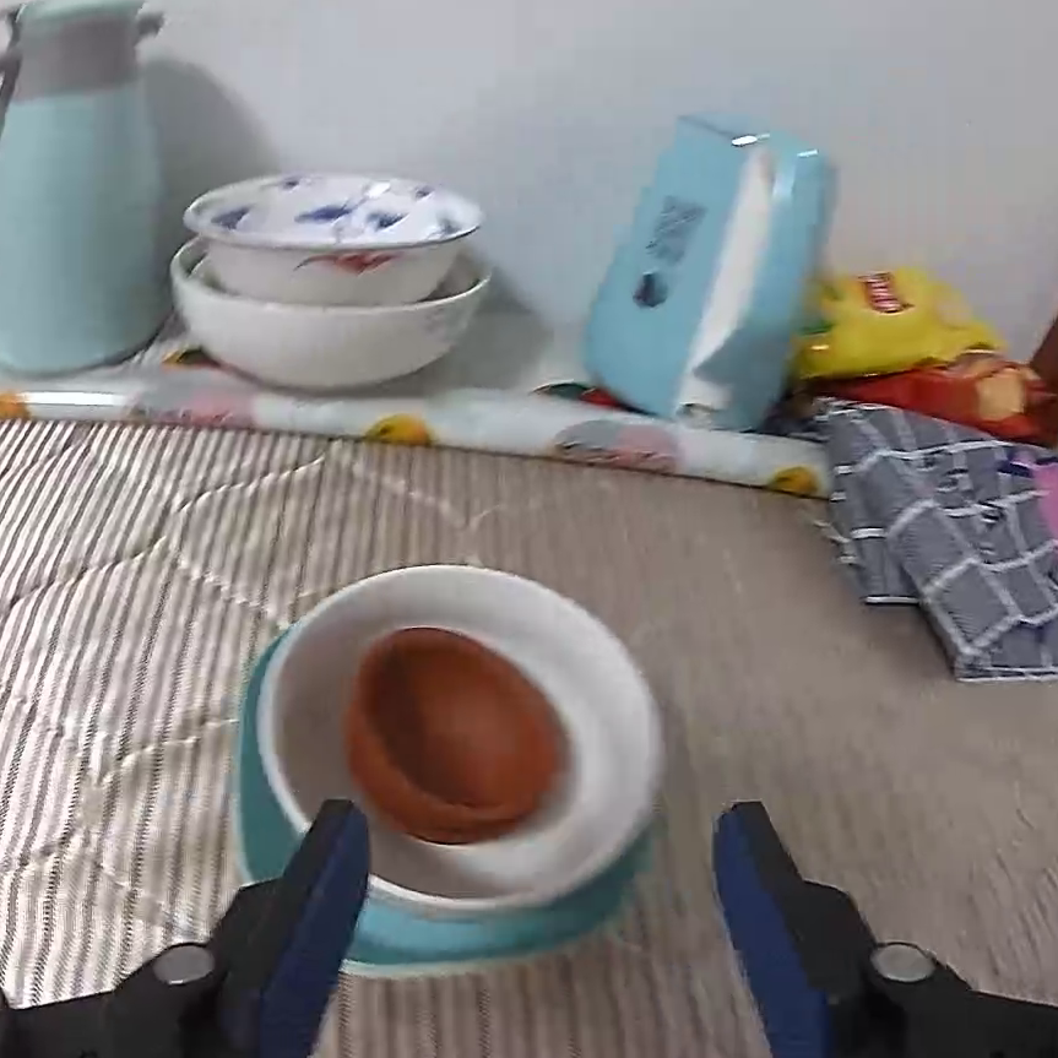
Hey, quick one: is the small brown bowl near (455, 744) or the grey checked cloth near (938, 522) the smaller object in real life?
The small brown bowl
Which side of the grey checked cloth near (938, 522) is the white bowl near (564, 650) on in the image, left or right?
Left
To reach the grey checked cloth near (938, 522), which is stationary, would the small brown bowl near (455, 744) move closer to the camera or farther from the camera?
Farther
Look at the small brown bowl near (455, 744): is the grey checked cloth near (938, 522) to its left or its right in the photo?
Right
Depth check: is the grey checked cloth near (938, 522) closer to or farther from the camera than the white bowl near (564, 650) is? Answer closer or farther.
Farther
In this photo, which way must the grey checked cloth near (938, 522) travel vertically to reach the small brown bowl near (455, 744): up or down?
Down
